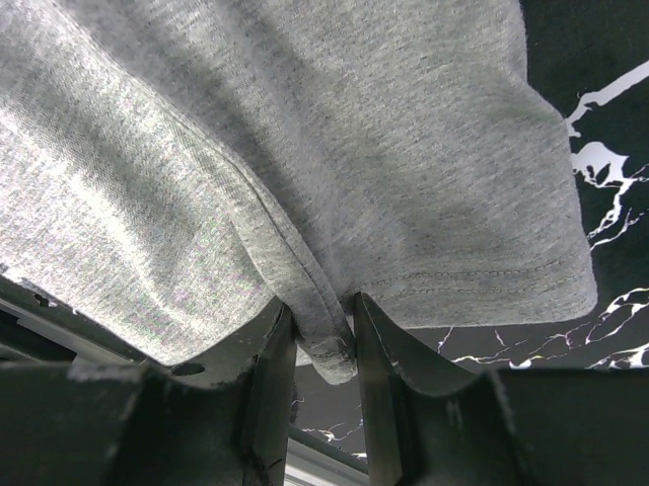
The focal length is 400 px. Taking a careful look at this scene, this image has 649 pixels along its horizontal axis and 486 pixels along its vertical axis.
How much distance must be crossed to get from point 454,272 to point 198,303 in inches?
3.76

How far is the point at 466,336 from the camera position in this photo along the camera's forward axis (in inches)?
7.89

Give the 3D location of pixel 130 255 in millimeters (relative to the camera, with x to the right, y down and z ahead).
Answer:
(-72, 3, 143)

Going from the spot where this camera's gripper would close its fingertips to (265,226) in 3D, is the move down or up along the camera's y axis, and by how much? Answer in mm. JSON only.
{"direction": "up", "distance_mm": 26}

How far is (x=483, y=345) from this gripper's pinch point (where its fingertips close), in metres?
0.105

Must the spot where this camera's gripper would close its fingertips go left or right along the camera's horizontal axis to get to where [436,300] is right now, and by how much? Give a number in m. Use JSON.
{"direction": "right", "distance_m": 0.041}

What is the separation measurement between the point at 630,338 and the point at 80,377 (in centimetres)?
25.4

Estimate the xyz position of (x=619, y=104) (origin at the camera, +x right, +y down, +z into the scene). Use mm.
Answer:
(94, -46, 126)

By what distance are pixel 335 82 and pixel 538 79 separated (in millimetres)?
63

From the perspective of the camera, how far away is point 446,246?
136mm

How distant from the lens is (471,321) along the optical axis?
14.3cm

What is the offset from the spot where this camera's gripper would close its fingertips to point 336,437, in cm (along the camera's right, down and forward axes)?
(0.7, 10.9, 11.6)

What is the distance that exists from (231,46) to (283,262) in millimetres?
63

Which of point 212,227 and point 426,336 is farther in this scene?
point 426,336

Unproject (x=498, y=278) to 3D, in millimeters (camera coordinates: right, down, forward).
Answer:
(57, 11, 133)

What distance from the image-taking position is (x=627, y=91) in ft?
0.406

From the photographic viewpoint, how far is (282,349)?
9.9 centimetres

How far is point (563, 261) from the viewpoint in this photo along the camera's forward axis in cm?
12.2

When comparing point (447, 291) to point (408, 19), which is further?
point (447, 291)

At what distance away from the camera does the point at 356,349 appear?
13.6 cm

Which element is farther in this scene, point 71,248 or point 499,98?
point 71,248

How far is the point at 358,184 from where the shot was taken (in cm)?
13.0

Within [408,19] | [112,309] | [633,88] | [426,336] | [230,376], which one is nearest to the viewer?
[230,376]

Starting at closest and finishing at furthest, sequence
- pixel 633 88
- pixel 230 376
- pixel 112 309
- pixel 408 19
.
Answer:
pixel 230 376
pixel 408 19
pixel 633 88
pixel 112 309

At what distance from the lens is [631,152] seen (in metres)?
0.137

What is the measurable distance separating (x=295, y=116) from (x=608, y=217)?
13.0 centimetres

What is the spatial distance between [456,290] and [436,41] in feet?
0.266
